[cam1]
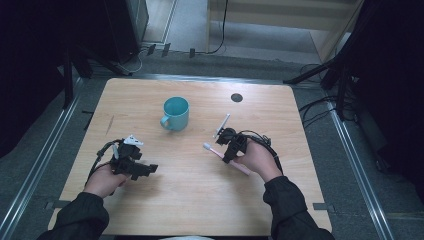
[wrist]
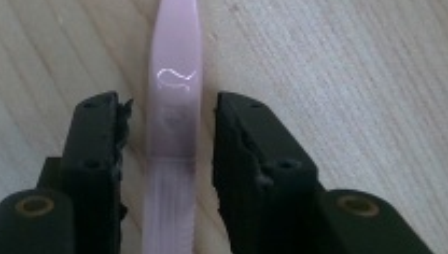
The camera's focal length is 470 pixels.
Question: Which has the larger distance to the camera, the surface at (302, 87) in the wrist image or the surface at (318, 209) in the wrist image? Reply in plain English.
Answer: Of the surface at (302, 87) in the wrist image and the surface at (318, 209) in the wrist image, the one farther from the camera is the surface at (302, 87) in the wrist image.

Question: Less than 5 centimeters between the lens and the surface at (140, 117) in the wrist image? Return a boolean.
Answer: False

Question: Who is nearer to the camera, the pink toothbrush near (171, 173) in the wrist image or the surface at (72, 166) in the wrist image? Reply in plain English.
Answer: Of the surface at (72, 166) in the wrist image and the pink toothbrush near (171, 173) in the wrist image, the one nearer the lens is the surface at (72, 166) in the wrist image.

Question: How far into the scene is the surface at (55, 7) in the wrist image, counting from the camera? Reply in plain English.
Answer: The z-distance from the camera to the surface at (55, 7) in the wrist image is 10.7 centimeters.

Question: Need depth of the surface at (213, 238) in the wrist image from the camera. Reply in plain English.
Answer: As far as I can tell, the surface at (213, 238) in the wrist image is 12.4 centimeters from the camera.

